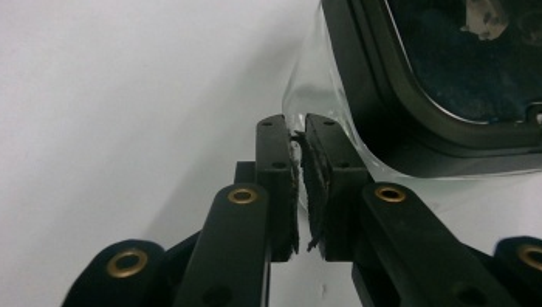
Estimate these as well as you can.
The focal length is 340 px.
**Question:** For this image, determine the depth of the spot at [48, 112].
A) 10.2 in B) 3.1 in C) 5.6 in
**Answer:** C)

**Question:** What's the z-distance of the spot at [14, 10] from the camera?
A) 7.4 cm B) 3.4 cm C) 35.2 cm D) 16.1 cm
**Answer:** D)

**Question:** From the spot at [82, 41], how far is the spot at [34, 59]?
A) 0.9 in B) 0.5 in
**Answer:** A)

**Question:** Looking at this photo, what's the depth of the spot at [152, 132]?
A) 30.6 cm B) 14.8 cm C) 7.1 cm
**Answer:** B)

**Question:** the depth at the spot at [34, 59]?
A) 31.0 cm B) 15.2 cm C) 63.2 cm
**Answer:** B)

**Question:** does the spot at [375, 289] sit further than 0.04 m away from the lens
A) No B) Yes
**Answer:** B)

